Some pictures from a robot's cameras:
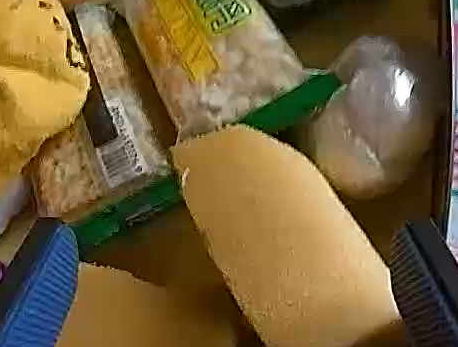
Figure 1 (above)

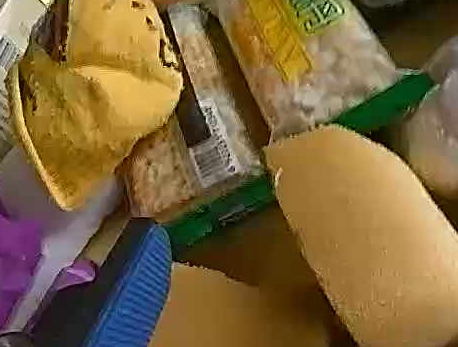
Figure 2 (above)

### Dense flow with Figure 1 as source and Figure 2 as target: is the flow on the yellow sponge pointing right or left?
Right

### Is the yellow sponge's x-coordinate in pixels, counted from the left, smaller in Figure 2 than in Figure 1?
No

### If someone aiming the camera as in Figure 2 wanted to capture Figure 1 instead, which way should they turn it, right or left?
Right

